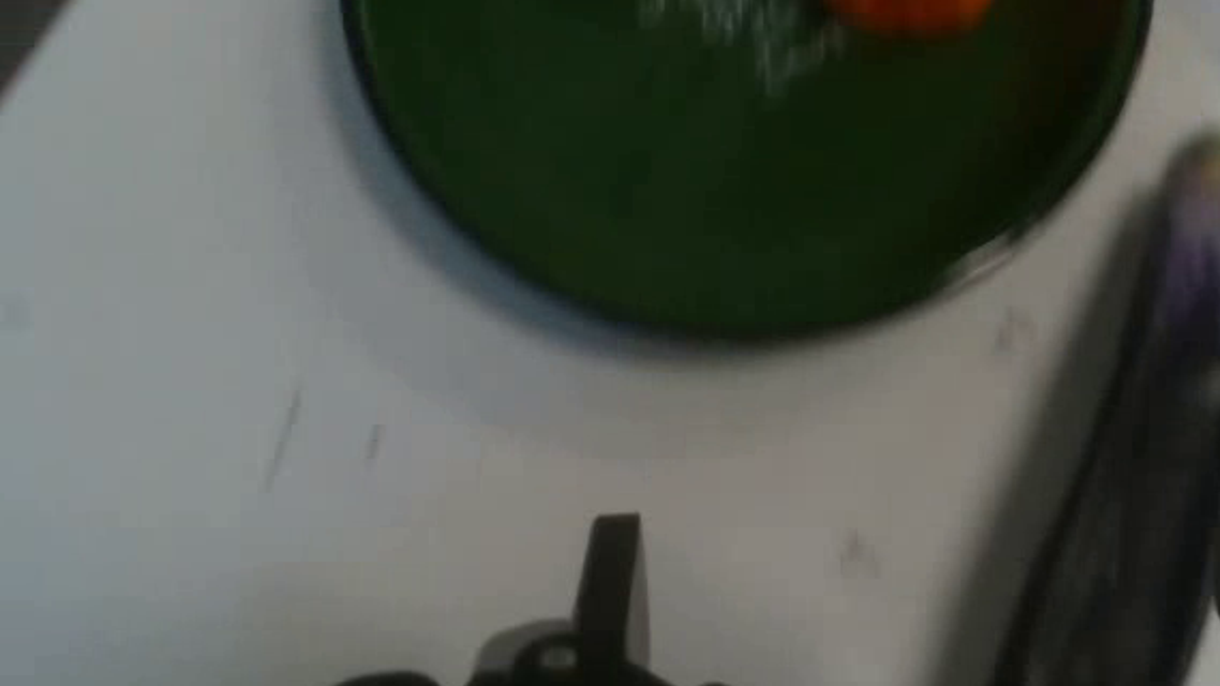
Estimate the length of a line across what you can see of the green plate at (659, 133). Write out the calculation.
Real span ≈ 20.6 cm
Opposite edges: (361, 72), (1133, 72)
Span in the image = 1133 - 361 = 772 px
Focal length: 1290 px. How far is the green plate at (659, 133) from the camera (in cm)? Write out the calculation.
Distance from the camera = focal length · real span / span in the image = 1290 · 20.6 / 772 = 34.4 cm
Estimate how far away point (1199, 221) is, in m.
0.340
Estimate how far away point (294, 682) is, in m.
0.334
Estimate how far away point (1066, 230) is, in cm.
36.5
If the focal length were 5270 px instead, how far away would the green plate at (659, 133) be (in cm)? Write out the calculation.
Distance from the camera = focal length · real span / span in the image = 5270 · 20.6 / 772 = 140.6 cm
